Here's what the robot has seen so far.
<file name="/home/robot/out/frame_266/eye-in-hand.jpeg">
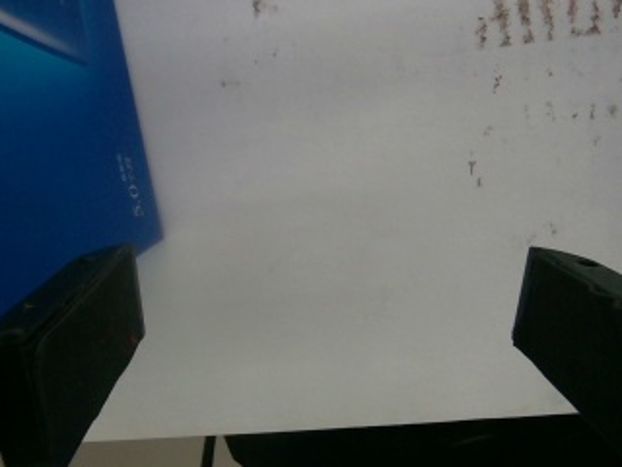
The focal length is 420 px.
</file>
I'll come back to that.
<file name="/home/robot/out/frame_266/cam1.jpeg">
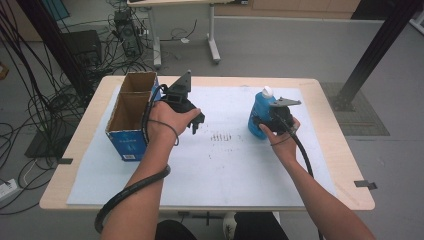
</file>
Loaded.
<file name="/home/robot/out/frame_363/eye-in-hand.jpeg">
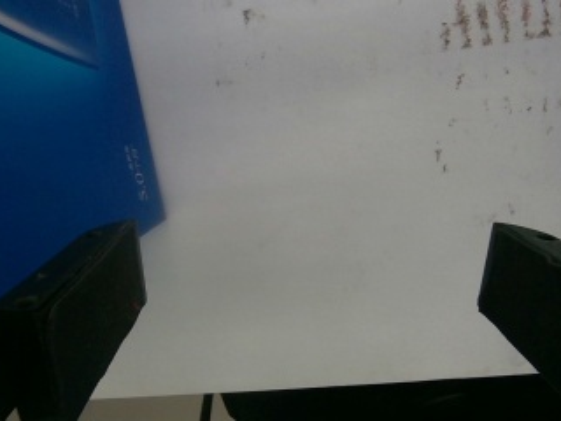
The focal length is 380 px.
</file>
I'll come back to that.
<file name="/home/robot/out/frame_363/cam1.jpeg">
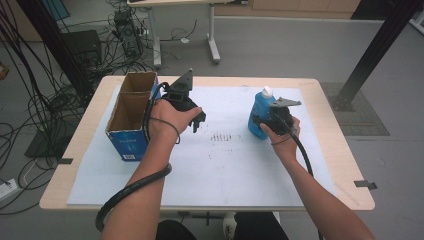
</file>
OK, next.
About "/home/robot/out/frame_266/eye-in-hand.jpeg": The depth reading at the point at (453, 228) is 248 millimetres.
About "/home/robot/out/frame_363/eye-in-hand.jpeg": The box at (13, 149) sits 126 millimetres from the camera.
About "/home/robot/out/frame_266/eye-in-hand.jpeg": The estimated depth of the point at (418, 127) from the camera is 235 millimetres.
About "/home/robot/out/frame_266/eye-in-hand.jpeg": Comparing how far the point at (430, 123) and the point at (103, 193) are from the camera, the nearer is the point at (103, 193).
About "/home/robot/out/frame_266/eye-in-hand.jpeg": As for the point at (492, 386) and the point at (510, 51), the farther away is the point at (492, 386).
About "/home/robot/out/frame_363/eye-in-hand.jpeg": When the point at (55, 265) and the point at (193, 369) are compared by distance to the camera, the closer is the point at (55, 265).
